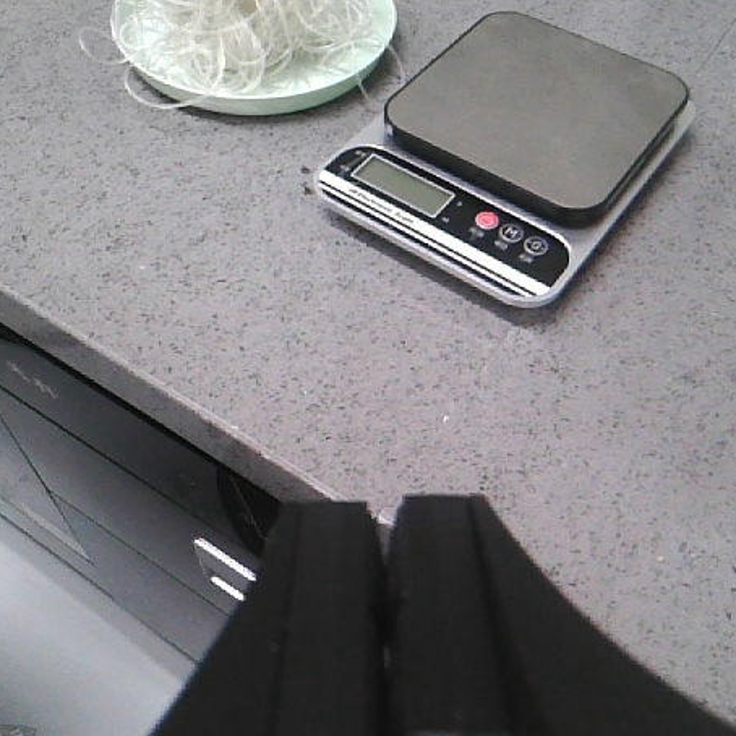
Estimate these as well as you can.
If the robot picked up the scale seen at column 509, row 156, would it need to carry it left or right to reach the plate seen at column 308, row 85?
Left
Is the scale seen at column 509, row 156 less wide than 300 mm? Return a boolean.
True
